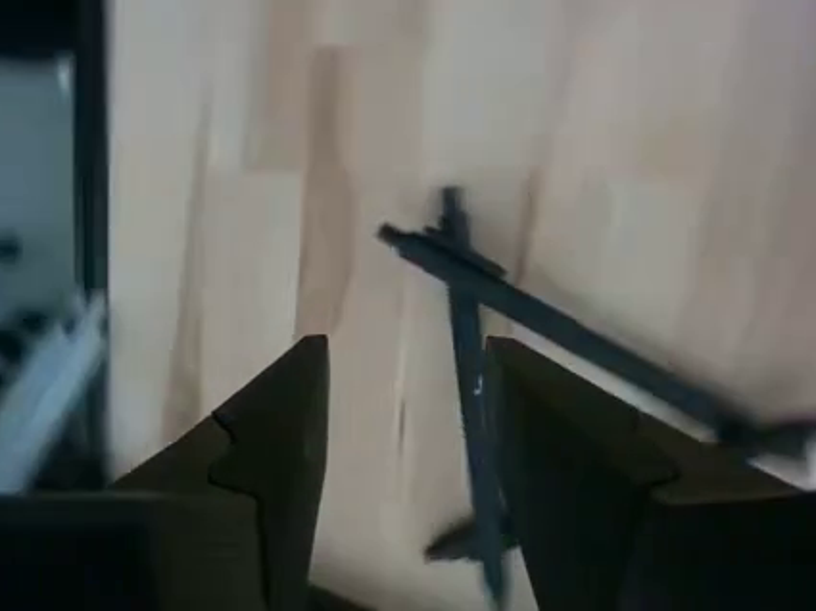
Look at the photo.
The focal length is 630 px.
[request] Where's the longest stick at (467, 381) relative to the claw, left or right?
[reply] Right.
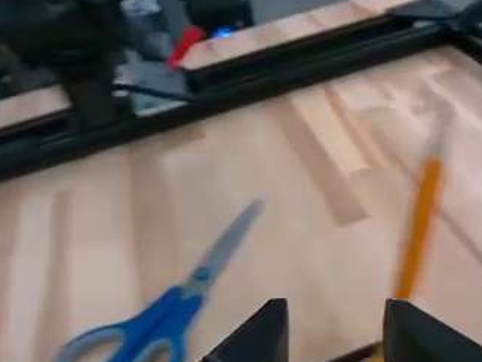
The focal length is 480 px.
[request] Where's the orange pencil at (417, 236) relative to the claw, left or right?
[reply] Right.
